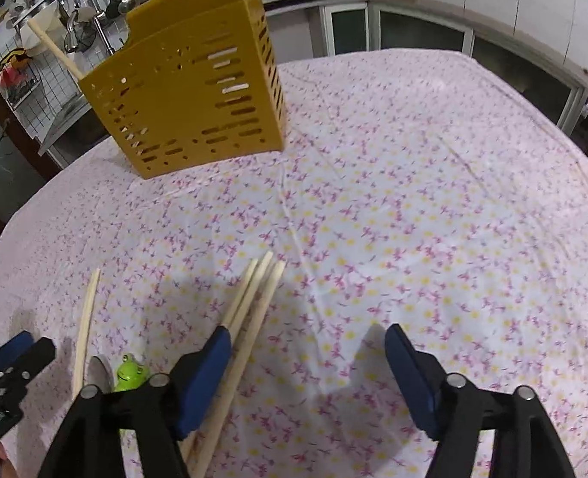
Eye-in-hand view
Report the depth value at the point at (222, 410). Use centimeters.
11.7 cm
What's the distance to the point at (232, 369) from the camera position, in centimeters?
12.9 cm
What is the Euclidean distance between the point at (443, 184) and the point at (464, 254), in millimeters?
58 mm
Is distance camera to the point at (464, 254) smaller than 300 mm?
Yep
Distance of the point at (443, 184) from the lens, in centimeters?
16.8 cm
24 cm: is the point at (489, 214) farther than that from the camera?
Nope
